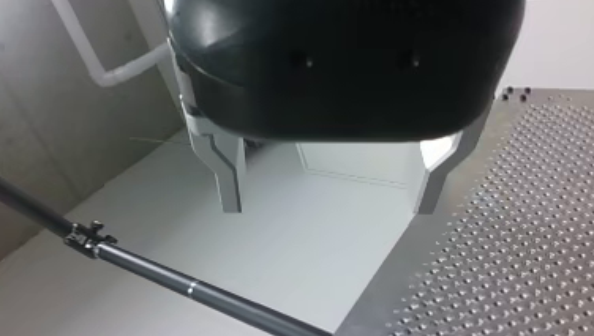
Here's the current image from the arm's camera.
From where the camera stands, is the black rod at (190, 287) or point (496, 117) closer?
black rod at (190, 287)
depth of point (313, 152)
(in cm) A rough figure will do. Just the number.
205
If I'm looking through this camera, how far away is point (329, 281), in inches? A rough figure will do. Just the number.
62
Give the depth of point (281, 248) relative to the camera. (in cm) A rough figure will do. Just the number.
177
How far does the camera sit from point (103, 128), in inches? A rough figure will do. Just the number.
99
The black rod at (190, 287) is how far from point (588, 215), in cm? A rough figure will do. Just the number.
54
